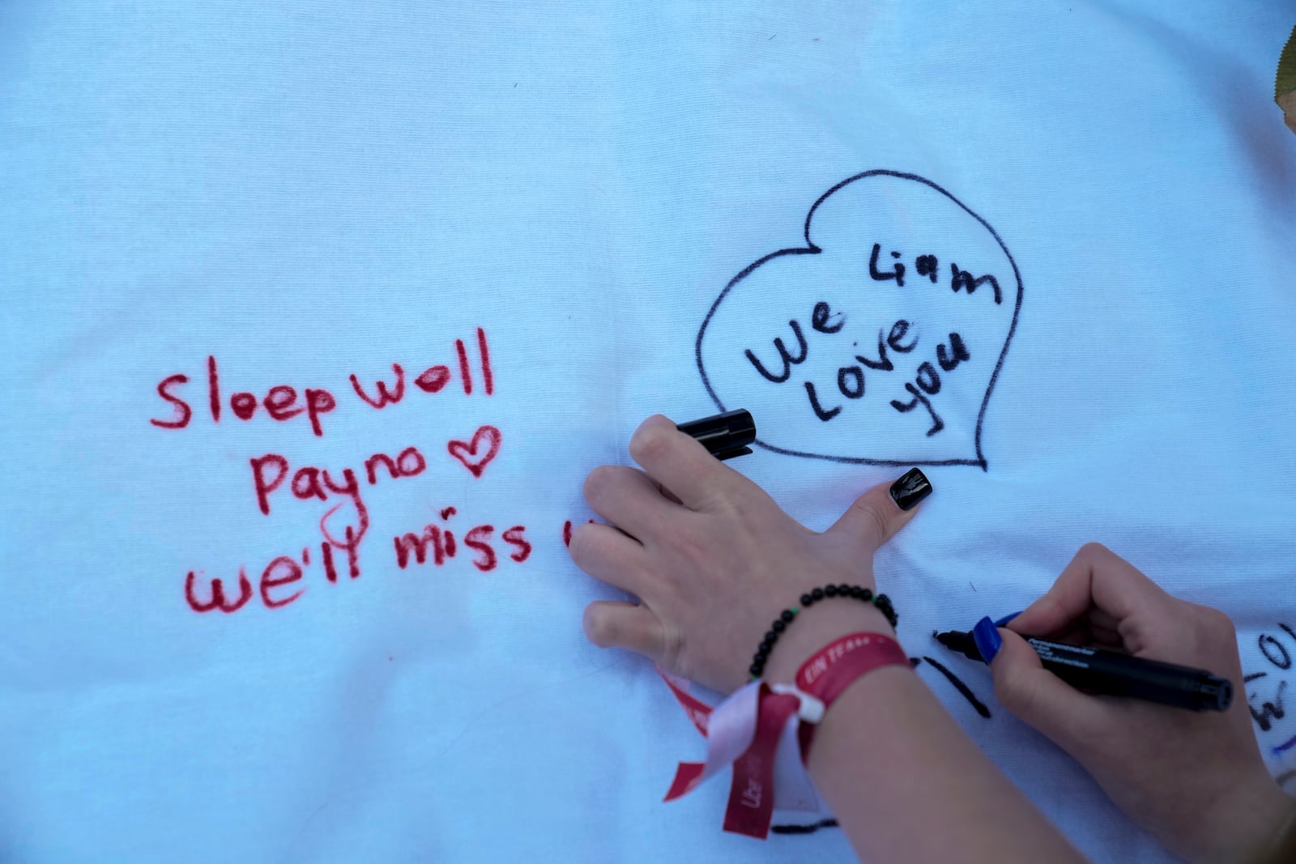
Seen from the camera, the red fabric wristband at x=842, y=671 lies at a depth of 38.7 centimeters.
Measured across, the red fabric wristband at x=842, y=671 comes to 1.7 centimeters.
The black permanent marker at x=1119, y=673 is roughly 1.6 centimeters across.
The beaded bracelet at x=810, y=602 lies at a distance from the black permanent marker at x=1119, y=673 of about 13.1 centimeters.
Tip to tip, the beaded bracelet at x=810, y=602 measures about 6.2 centimeters.
